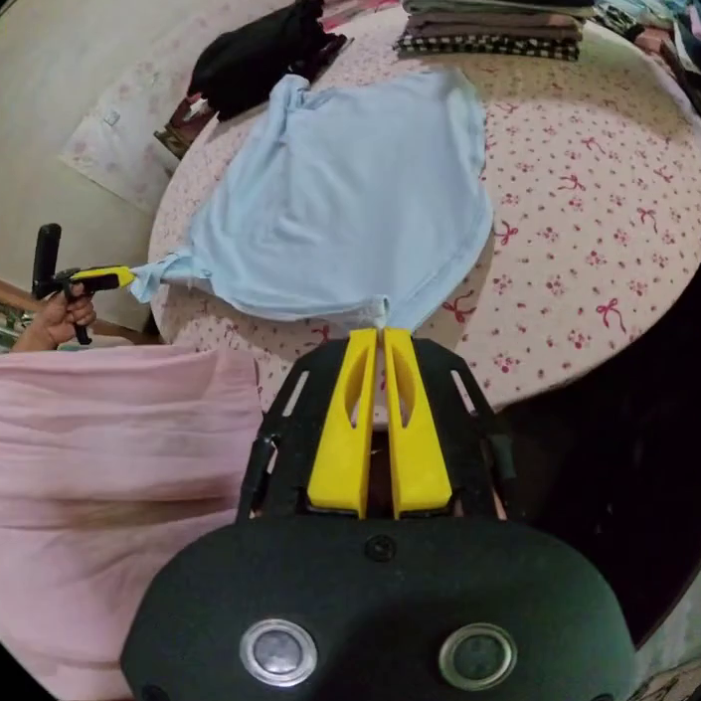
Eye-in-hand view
The range from the camera to point [215, 271] is 14 inches.
The range from the camera to point [488, 194] is 9 inches.
The range from the camera to point [434, 143] is 11 inches.
The range from the camera to point [484, 332] is 9 inches.
The range from the camera to point [414, 147] is 11 inches.
The range from the camera to point [406, 437] is 3 inches.
Point [421, 264] has a depth from the camera of 10 inches.
